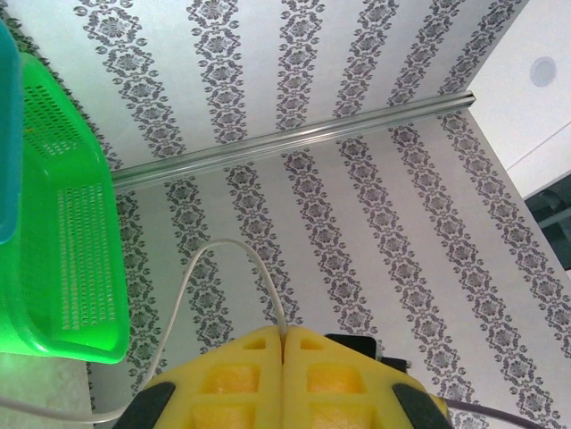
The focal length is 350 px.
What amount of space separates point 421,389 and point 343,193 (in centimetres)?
73.3

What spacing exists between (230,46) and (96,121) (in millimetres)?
265

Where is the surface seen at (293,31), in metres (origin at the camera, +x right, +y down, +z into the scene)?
(0.021, -0.294, 0.553)

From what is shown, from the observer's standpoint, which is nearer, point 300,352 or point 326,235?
point 300,352

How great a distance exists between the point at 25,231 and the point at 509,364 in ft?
2.83

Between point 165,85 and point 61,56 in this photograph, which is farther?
point 165,85

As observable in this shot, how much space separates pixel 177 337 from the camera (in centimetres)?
66.5

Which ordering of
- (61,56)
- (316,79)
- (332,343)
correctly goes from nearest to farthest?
(332,343) < (61,56) < (316,79)

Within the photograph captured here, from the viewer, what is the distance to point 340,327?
0.68m

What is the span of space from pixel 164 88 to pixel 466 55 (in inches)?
24.66

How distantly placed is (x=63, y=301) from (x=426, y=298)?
2.125 feet

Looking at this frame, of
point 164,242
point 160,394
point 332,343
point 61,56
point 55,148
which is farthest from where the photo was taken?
point 164,242

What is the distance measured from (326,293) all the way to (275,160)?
0.32 meters

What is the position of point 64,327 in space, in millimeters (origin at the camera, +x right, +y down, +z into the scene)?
(-307, 157, 497)

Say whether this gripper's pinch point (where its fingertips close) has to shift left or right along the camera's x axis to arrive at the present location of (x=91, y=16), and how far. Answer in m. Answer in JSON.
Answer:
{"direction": "left", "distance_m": 0.237}

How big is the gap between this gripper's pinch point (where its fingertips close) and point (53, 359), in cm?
52.6

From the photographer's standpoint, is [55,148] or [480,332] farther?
[480,332]

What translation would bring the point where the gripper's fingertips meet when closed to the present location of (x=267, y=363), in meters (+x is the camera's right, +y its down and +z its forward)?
(-0.003, -0.004, -0.022)

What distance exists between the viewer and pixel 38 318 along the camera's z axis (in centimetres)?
46.6

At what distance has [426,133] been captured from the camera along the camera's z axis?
84.3cm

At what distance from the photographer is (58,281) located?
1.705 ft

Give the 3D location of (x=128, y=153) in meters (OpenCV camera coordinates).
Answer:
(-0.303, -0.129, 0.703)

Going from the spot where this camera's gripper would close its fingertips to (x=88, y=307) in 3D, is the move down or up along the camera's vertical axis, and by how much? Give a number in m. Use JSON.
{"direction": "down", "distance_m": 0.098}

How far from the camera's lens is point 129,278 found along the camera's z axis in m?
0.70

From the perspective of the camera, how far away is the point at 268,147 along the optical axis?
78.8cm

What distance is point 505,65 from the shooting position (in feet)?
5.85

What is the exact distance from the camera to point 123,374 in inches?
25.07
